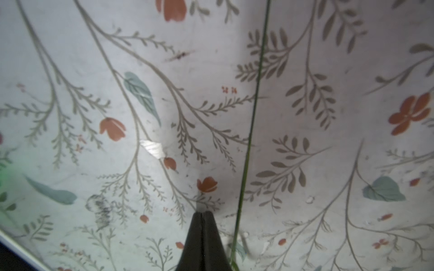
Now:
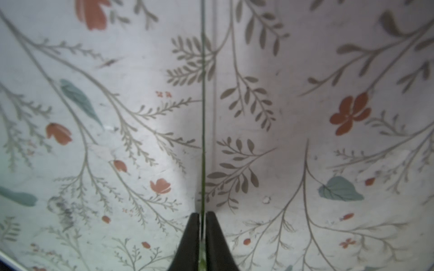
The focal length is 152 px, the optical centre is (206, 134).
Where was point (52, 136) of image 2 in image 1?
[105, 131]
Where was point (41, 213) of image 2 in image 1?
[77, 211]
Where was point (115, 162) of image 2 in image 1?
[165, 159]
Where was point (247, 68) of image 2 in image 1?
[319, 65]
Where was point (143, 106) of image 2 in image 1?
[206, 101]
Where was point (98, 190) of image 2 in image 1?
[142, 188]
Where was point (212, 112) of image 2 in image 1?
[274, 109]
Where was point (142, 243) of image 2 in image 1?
[176, 243]
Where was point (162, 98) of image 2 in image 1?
[227, 94]
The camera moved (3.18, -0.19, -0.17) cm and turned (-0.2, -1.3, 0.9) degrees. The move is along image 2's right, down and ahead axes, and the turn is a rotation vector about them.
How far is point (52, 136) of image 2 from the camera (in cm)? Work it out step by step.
In image 1: (105, 131)
Lens distortion: small
Without the rotation = (105, 131) rotated by (0.2, 1.3, -0.9) degrees = (110, 132)
Parallax in x = 110 - 52 = 58 px
Pixels from centre = 110 - 206 = -96 px
Depth = (focal length * move right - pixels from centre * move ahead) / parallax = (152 * 3.18 - (-96) * (-0.17)) / 58 = (483.36 - 16.32) / 58 = 467.04 / 58 = 8.1 cm
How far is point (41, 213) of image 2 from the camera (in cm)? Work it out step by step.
In image 1: (77, 211)
Lens distortion: small, but non-square pixels can throw off triangulation
Depth by eye: about 10.7 cm
